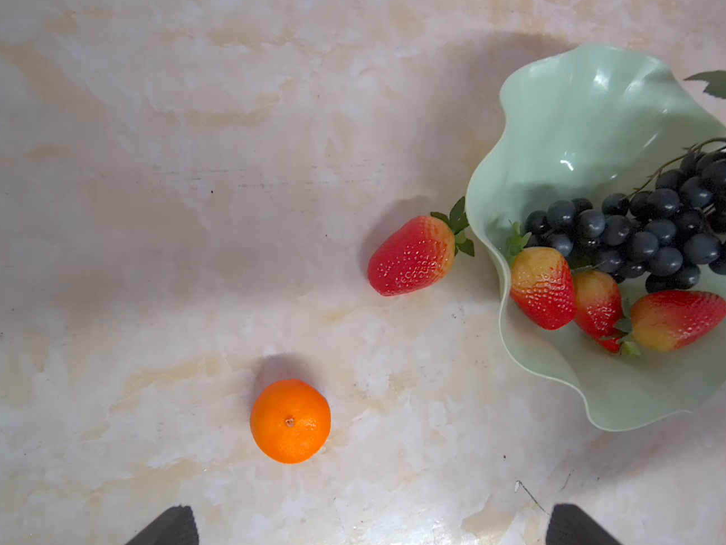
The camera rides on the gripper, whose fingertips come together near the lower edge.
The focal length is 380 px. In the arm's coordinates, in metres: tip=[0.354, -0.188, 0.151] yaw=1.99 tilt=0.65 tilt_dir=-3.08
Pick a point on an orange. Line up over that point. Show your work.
Orange: pixel (289, 421)
Spot straight below the gripper: (311, 446)
Gap right in the image ≈ -0.013 m
Gap up in the image ≈ 0.013 m
Image right, in the arm's axes = (cos(yaw), sin(yaw)) = (cos(1.99), sin(1.99)) = (-0.407, 0.913)
Image up, in the arm's axes = (-sin(yaw), cos(yaw)) = (-0.913, -0.407)
Move = gap right · image right + gap up · image up = -0.013 · (-0.407, 0.913) + 0.013 · (-0.913, -0.407) = (-0.007, -0.017) m
Goal = tip + move = (0.354, -0.188) + (-0.007, -0.017) = (0.347, -0.205) m
Distance to move = √((-0.007)² + (-0.017)²) = 0.018 m
Lined up already (within 0.02 m)? 0.018 < 0.02, so yes
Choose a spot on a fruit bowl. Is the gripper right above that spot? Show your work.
Fruit bowl: pixel (575, 124)
Spot straight below the gripper: (311, 446)
Gap right in the image ≈ 0.183 m
Gap up in the image ≈ 0.200 m
Image right, in the arm's axes = (cos(yaw), sin(yaw)) = (cos(1.99), sin(1.99)) = (-0.407, 0.913)
Image up, in the arm's axes = (-sin(yaw), cos(yaw)) = (-0.913, -0.407)
Move = gap right · image right + gap up · image up = 0.183 · (-0.407, 0.913) + 0.200 · (-0.913, -0.407) = (-0.257, 0.086) m
Goal = tip + move = (0.354, -0.188) + (-0.257, 0.086) = (0.097, -0.102) m
Distance to move = √((-0.257)² + 0.086²) = 0.271 m
Lined up (within 0.02 m)? 0.271 ≥ 0.02, so no
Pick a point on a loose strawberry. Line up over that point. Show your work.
Loose strawberry: pixel (412, 255)
Spot straight below the gripper: (311, 446)
Gap right in the image ≈ 0.060 m
Gap up in the image ≈ 0.102 m
Image right, in the arm's axes = (cos(yaw), sin(yaw)) = (cos(1.99), sin(1.99)) = (-0.407, 0.913)
Image up, in the arm's axes = (-sin(yaw), cos(yaw)) = (-0.913, -0.407)
Move = gap right · image right + gap up · image up = 0.060 · (-0.407, 0.913) + 0.102 · (-0.913, -0.407) = (-0.118, 0.013) m
Goal = tip + move = (0.354, -0.188) + (-0.118, 0.013) = (0.236, -0.175) m
Distance to move = √((-0.118)² + 0.013²) = 0.119 m
Lined up already (within 0.02 m)? 0.119 ≥ 0.02, so no
